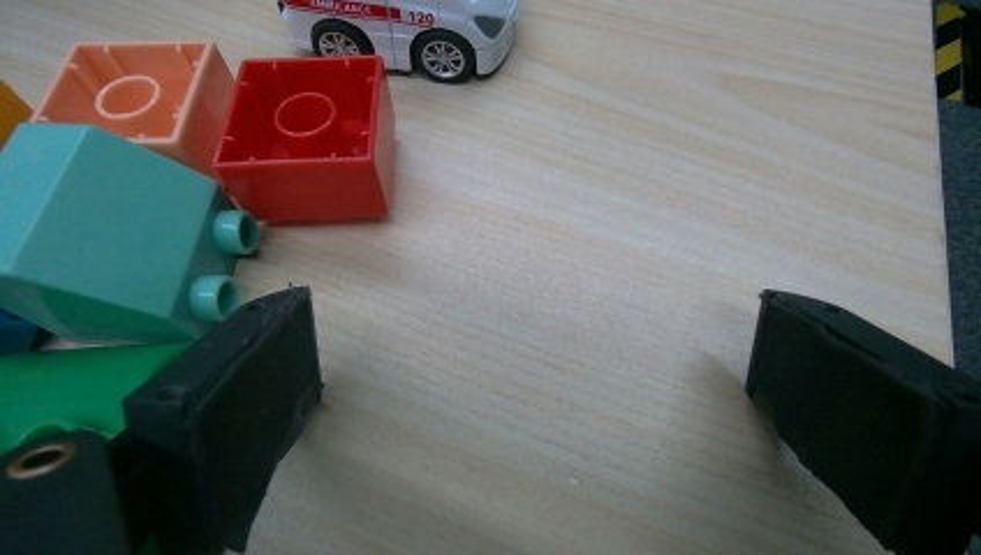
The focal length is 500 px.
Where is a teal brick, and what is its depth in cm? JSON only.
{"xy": [109, 232], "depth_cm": 8.8}
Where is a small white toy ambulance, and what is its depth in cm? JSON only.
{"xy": [399, 28], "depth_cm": 13.0}
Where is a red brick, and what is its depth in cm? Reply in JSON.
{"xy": [306, 139], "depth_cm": 10.3}
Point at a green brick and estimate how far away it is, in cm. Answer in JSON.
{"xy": [70, 391], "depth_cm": 8.1}
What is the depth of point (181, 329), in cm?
9.4
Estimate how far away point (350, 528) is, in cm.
8.8
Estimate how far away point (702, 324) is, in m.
0.107
